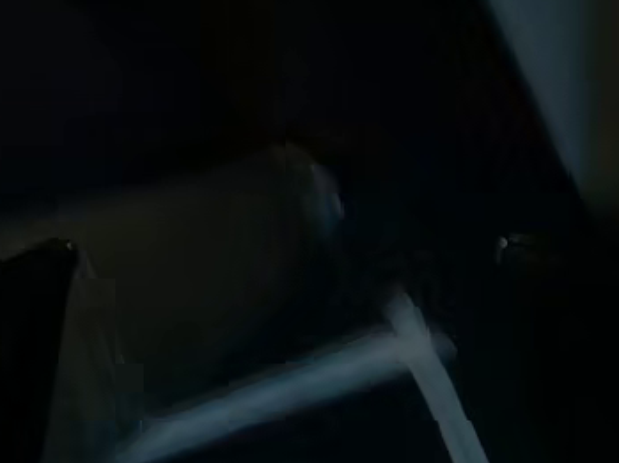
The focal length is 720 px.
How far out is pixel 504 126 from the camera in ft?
2.337

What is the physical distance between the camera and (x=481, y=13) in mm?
695

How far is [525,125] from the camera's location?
0.711m

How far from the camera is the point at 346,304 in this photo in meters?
0.765

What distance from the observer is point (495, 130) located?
71.3 cm

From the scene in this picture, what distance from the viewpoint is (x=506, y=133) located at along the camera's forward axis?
713mm

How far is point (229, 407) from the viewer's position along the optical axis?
0.807 metres

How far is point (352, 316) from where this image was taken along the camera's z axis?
76.6 cm
